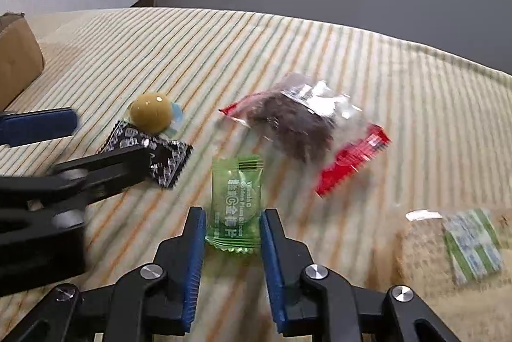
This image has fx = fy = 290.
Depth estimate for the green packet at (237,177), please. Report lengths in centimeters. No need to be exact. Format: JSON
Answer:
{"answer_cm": 13}
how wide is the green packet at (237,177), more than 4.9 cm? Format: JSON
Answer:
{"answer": false}
